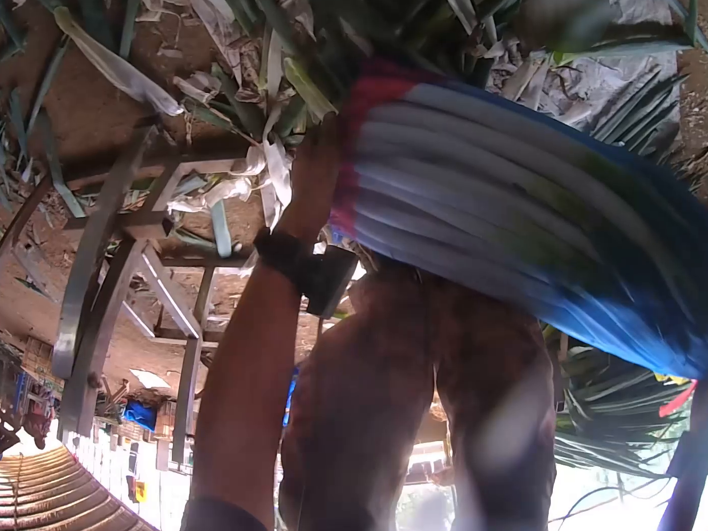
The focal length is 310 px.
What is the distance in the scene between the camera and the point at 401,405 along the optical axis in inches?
13.46

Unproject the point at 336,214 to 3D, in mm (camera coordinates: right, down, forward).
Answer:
(-24, -69, 418)

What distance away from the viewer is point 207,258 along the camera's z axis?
64.7 centimetres

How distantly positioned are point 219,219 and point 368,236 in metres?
0.335

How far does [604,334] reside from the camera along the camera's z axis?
0.291 metres

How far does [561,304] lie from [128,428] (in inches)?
191.48

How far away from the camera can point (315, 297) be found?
11.50 inches

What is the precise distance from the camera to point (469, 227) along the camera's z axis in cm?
33.5

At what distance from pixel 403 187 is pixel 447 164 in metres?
0.059

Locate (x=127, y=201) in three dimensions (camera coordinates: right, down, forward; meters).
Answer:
(-0.435, -0.127, 0.471)

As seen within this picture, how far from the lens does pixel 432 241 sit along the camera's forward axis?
369mm

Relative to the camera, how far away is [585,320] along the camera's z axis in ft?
0.986

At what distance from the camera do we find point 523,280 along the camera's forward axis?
0.331m

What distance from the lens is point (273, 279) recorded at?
0.917ft

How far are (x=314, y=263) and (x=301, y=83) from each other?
0.818 ft

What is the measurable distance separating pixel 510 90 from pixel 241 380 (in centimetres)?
50.6

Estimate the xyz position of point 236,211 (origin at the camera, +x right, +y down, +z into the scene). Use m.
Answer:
(-0.230, -0.106, 0.573)
